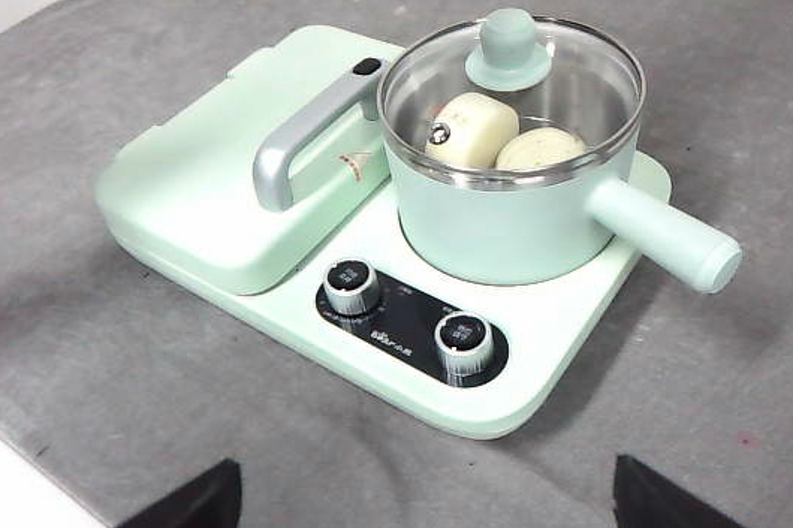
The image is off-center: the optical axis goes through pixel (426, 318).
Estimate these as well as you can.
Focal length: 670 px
1. from the fingertips to the handle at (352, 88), what's the x, y, z offset in centimetres? axes are x right, y forward, z up.
(-5.1, 32.9, 18.3)
